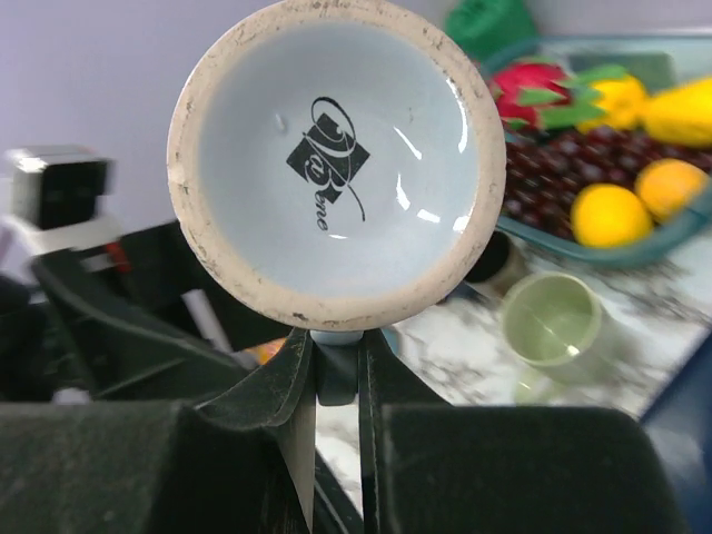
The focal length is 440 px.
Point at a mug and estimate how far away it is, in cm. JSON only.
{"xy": [337, 136], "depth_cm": 8.9}
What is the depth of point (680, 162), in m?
0.405
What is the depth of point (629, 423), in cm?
3.3
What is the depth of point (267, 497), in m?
0.062
